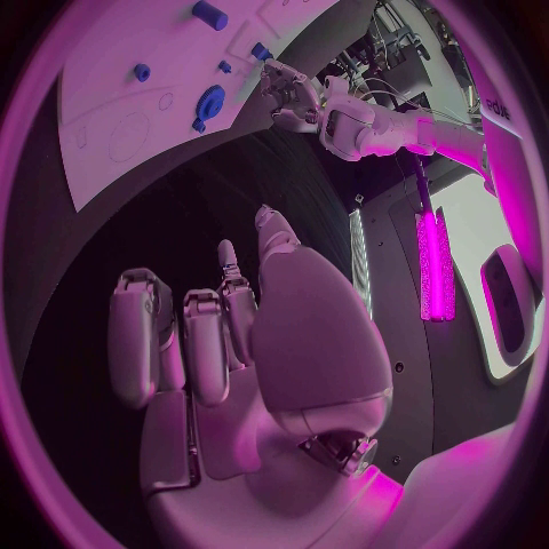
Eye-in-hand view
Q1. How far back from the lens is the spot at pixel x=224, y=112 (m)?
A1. Estimated at 0.269 meters.

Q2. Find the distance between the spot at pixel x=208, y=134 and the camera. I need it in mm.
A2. Around 302 millimeters.

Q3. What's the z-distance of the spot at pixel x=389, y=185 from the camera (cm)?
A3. 232.0 centimeters.

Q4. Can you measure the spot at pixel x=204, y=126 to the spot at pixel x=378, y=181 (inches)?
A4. It's about 131.2 inches.

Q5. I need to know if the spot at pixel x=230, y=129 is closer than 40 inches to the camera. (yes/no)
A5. Yes

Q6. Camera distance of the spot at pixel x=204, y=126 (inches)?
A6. Close to 8.8 inches.

